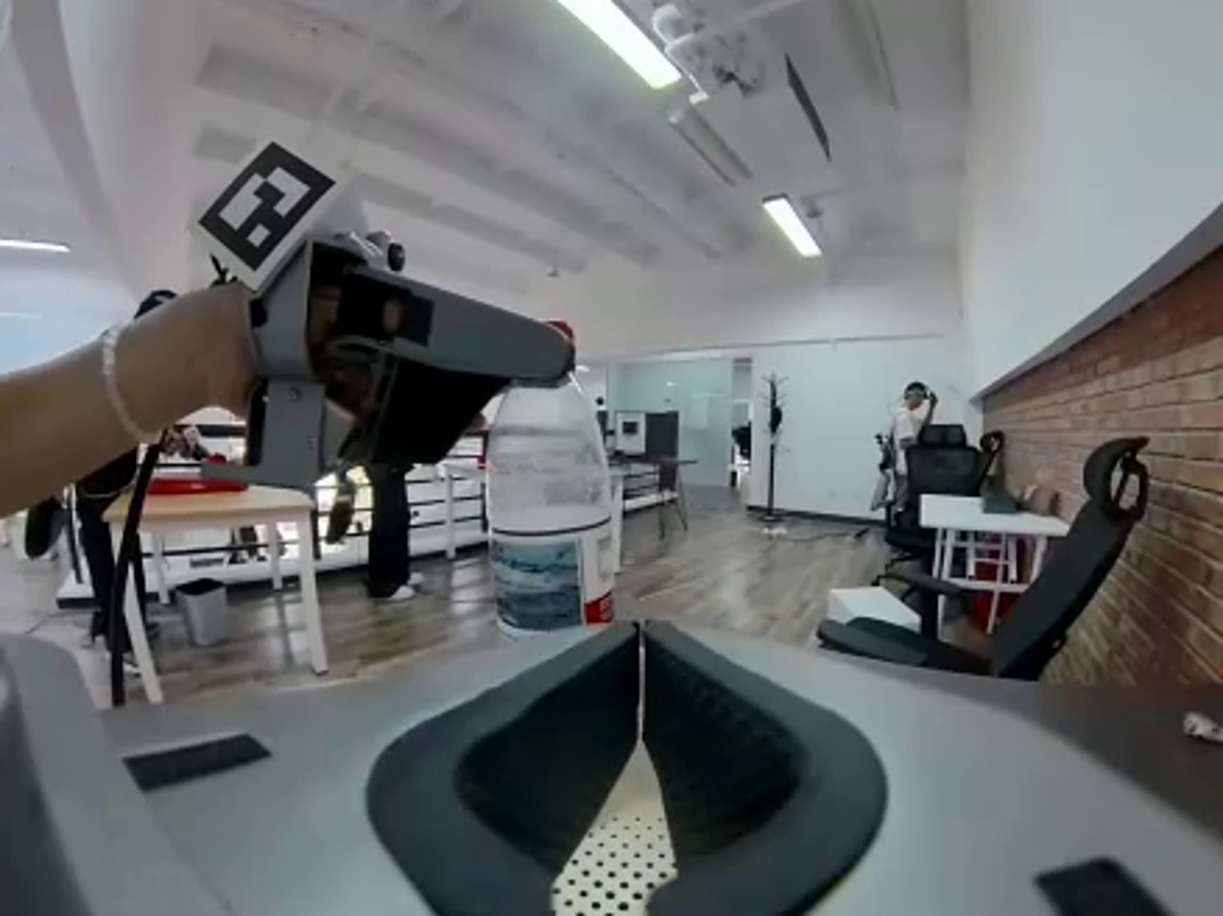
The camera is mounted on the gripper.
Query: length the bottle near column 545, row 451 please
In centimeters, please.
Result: About 11.4 cm
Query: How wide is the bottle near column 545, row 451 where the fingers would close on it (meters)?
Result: About 0.060 m
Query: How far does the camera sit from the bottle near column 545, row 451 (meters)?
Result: About 0.193 m
